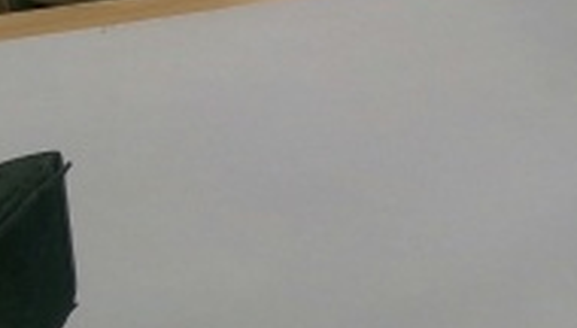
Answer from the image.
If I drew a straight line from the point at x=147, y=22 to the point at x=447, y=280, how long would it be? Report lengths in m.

0.258 meters.

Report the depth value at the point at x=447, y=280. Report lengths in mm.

226 millimeters.

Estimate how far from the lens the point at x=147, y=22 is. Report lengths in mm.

401 millimeters.

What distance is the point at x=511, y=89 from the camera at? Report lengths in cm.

33.3 centimeters.

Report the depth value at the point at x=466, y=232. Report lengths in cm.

24.7 centimeters.

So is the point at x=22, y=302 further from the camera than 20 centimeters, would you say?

Nope.

